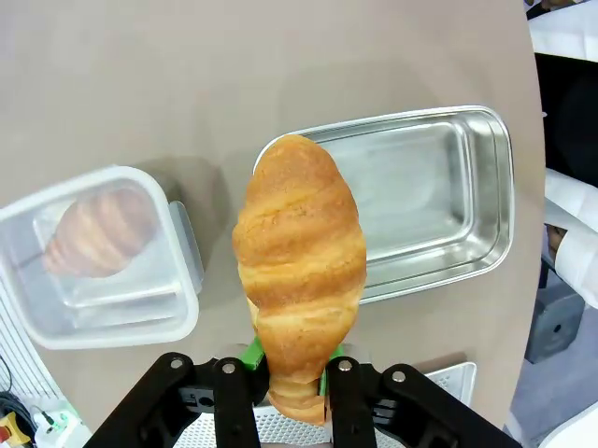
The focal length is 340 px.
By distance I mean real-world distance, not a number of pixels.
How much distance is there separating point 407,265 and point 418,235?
0.102ft

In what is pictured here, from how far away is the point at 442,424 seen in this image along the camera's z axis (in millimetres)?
75

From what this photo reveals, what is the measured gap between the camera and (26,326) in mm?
229

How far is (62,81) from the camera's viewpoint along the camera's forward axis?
0.226m

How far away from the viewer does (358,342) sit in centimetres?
31.5

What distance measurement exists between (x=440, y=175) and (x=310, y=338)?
8.33 inches

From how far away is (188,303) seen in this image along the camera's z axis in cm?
22.5

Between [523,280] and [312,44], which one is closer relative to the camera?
[312,44]

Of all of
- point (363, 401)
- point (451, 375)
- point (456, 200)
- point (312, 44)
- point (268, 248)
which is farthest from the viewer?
point (451, 375)

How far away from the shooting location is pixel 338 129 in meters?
0.215

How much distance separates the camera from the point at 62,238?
0.236 m

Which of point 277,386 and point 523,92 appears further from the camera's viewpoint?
point 523,92

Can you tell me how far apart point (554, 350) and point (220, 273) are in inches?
50.14

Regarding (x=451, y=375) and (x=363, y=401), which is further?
(x=451, y=375)

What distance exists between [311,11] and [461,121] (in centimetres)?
14.4

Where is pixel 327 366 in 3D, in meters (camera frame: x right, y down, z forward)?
(0.009, 0.044, 0.105)

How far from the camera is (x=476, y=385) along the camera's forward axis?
0.347 m

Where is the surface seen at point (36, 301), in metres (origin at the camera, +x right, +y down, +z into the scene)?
(-0.249, 0.066, 0.247)

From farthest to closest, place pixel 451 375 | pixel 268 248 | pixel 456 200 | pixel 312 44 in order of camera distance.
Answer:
pixel 451 375 → pixel 456 200 → pixel 312 44 → pixel 268 248

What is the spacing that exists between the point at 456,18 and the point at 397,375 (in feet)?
0.912

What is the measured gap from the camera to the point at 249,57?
0.765ft

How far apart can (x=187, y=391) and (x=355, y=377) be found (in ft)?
0.172

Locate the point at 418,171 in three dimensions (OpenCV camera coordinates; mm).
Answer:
(97, -49, 264)
